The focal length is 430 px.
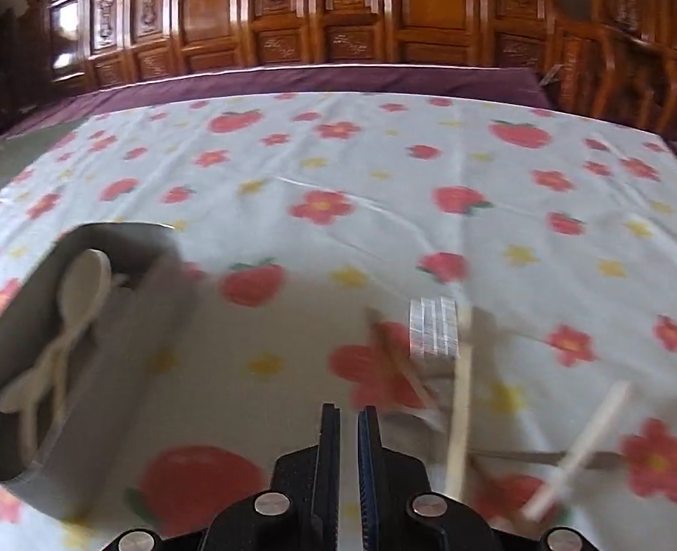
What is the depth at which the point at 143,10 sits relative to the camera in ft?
3.979

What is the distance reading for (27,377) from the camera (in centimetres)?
24.3

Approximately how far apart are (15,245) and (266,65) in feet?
3.359

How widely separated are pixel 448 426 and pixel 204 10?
143.7 cm

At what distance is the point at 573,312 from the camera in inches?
10.86

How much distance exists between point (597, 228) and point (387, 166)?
0.713 ft

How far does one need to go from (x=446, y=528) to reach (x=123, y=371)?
0.220 m

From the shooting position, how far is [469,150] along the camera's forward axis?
0.458m

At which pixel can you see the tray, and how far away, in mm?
(124, 374), 230 mm

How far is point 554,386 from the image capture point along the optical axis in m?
0.234

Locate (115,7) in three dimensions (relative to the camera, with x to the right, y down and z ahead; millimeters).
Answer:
(-818, -1011, 1222)

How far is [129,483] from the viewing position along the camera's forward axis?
0.207 m

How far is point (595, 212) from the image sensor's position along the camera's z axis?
1.194 ft

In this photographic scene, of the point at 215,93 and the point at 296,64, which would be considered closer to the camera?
the point at 215,93

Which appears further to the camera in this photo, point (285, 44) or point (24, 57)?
point (24, 57)

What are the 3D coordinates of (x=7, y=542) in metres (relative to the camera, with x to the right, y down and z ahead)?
(-0.210, 0.159, 0.171)

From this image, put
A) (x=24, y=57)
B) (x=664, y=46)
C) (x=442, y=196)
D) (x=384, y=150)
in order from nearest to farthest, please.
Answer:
(x=442, y=196) → (x=384, y=150) → (x=664, y=46) → (x=24, y=57)

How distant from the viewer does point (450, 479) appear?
0.198 m
